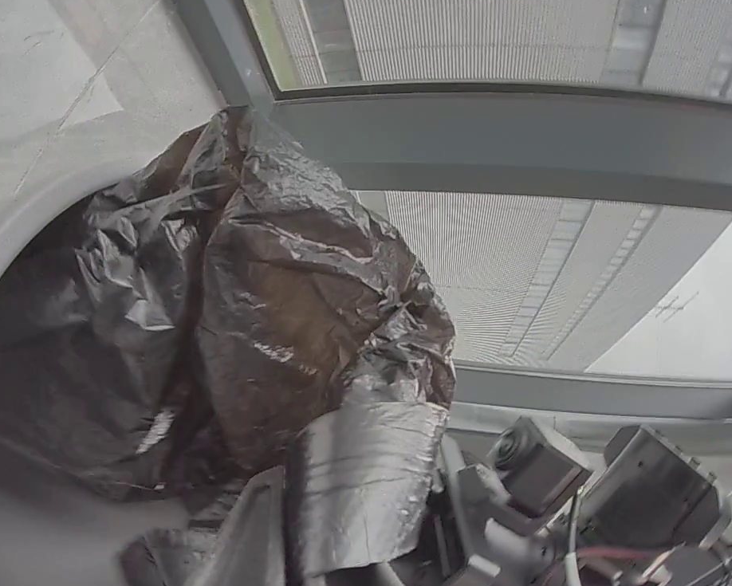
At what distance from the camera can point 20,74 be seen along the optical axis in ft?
0.77

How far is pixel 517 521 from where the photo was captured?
158mm

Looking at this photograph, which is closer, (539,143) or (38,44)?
(38,44)

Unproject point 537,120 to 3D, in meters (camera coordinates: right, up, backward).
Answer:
(0.245, 0.233, -0.541)

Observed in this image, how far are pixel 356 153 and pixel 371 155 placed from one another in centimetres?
2.2

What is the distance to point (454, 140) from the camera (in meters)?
0.55

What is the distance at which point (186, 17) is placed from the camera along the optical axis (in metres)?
0.42

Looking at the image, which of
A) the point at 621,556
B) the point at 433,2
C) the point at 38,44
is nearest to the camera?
the point at 621,556

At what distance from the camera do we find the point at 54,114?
281mm

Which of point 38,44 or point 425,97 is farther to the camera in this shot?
point 425,97

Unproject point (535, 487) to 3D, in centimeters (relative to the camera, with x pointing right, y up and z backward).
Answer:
(7.0, -7.8, -15.8)

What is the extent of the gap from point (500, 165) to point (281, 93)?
0.36 m

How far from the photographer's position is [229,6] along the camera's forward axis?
1.482ft

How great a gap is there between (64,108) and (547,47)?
22.83 inches

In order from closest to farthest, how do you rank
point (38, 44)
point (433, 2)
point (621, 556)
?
point (621, 556) < point (38, 44) < point (433, 2)

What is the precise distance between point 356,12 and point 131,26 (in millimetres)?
290

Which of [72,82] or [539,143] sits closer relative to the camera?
[72,82]

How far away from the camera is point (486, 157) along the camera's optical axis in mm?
530

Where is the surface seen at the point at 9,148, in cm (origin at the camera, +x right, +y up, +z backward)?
(-28.4, 11.5, -24.3)

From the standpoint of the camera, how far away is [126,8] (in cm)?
33.2

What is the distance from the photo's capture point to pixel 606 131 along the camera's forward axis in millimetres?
523

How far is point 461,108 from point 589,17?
8.37 inches

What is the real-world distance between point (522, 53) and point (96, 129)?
538 millimetres
